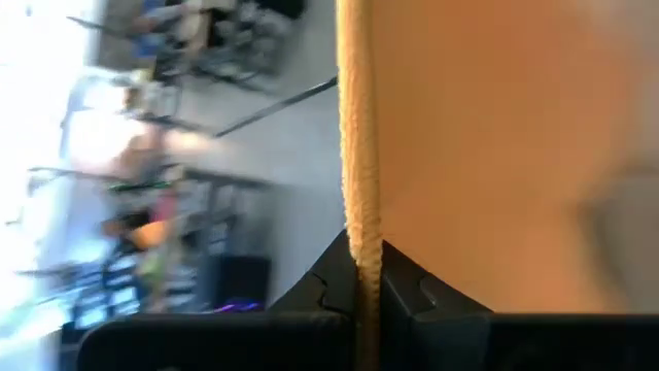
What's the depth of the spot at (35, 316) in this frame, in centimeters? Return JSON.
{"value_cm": 314.6}
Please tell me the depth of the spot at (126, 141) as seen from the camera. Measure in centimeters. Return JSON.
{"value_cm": 358.4}
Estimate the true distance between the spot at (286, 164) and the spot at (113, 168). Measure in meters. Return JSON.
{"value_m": 2.031}
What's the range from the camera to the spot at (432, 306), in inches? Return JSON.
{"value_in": 2.4}
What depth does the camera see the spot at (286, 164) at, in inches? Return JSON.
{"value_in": 116.2}
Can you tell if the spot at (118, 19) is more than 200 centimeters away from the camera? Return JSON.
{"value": true}
